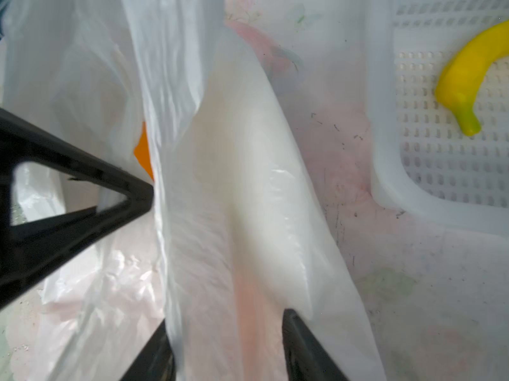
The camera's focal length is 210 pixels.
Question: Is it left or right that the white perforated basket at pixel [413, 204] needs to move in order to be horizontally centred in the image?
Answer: Left

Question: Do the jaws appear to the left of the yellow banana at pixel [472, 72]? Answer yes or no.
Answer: Yes

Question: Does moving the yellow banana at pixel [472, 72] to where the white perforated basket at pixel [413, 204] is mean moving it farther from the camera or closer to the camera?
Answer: Closer

